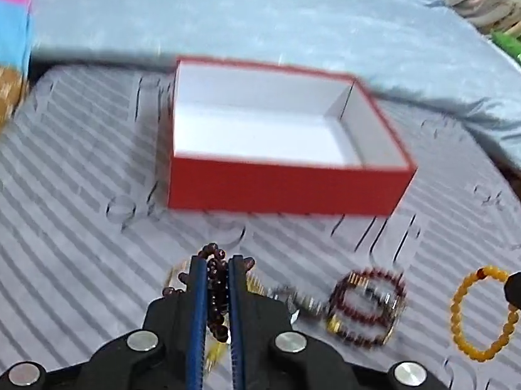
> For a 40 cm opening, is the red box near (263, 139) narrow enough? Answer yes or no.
Yes.
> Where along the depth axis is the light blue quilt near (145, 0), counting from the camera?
65.9 cm.
